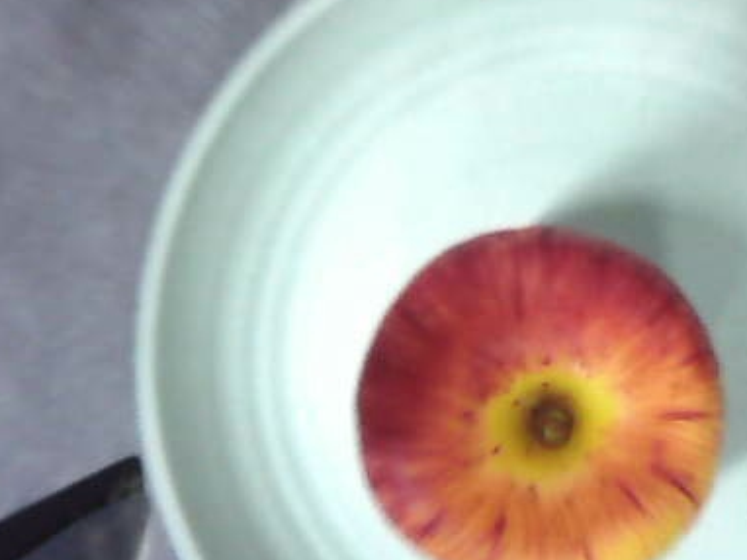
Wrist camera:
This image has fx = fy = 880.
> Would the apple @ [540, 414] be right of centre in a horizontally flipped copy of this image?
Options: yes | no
no
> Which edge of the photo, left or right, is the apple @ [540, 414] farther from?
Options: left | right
left
